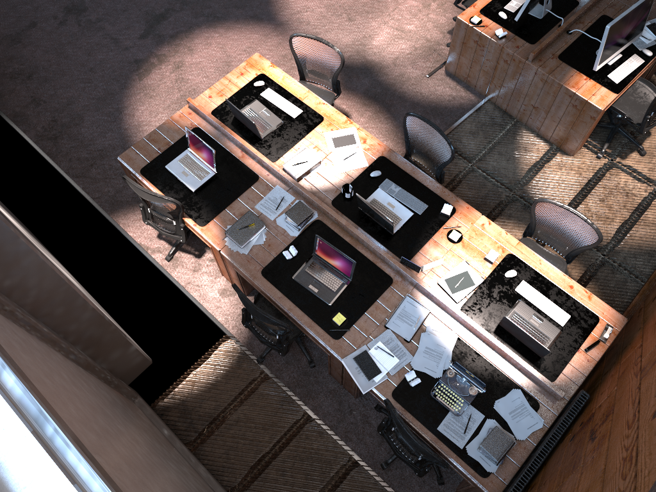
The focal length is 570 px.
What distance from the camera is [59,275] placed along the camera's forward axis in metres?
3.21

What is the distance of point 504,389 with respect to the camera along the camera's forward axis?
4108 mm

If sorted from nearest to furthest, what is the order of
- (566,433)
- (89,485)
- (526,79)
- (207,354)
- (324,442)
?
(89,485), (566,433), (324,442), (207,354), (526,79)

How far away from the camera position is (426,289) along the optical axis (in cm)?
438

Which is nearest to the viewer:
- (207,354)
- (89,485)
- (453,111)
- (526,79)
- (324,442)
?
(89,485)

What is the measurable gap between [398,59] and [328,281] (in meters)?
3.30

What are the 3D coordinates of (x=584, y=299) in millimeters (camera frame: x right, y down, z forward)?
(1998, 416, 4423)

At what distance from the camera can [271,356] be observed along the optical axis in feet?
16.4

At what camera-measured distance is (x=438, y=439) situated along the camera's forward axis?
3.96 metres

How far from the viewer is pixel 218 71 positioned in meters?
6.51

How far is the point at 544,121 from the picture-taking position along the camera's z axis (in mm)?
5892

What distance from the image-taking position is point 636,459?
8.11 feet

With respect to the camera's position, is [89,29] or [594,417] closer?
[594,417]

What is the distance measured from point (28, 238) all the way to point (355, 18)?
499 centimetres

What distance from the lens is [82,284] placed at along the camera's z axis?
5.34 meters

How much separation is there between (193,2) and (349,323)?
4.85m

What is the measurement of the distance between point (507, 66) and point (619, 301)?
255cm

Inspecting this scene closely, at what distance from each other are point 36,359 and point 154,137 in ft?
9.63

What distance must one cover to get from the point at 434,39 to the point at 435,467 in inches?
187

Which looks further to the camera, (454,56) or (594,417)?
(454,56)

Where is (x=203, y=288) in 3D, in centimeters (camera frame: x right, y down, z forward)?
(-116, 40, 529)

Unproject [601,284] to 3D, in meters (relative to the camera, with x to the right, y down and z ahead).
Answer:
(2.55, 0.35, 5.29)
